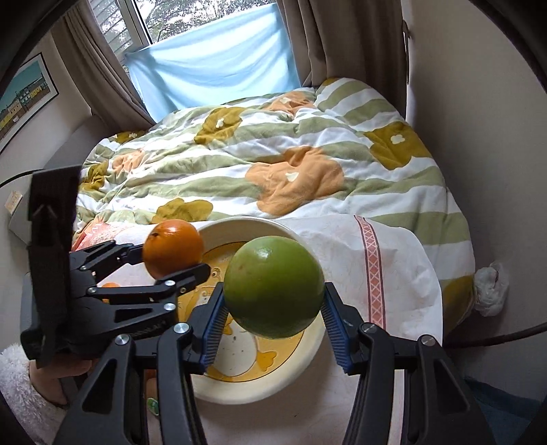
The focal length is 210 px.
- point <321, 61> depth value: 70 cm.
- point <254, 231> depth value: 24 cm.
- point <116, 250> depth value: 16 cm.
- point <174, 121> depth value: 99 cm.
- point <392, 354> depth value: 6 cm.
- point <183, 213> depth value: 59 cm.
